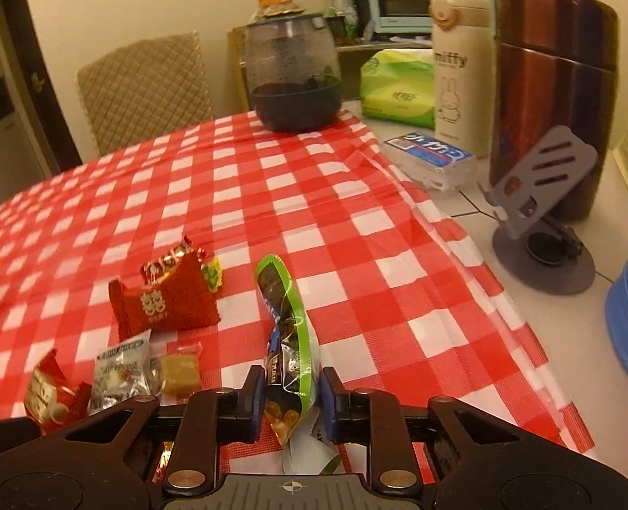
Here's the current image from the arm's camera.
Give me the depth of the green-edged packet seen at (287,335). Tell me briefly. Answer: It's 14.3cm away.
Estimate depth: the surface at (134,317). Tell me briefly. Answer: 20.3cm or so.
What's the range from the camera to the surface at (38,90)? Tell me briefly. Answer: About 223.0cm from the camera.
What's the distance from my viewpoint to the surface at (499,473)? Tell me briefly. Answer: The depth is 5.2cm.
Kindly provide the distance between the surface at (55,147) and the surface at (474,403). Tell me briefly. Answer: 360.0cm
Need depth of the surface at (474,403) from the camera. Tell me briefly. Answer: 15.7cm or so.
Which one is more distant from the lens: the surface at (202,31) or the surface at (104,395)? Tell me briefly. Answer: The surface at (202,31).
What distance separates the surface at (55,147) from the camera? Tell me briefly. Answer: The depth is 257.8cm.
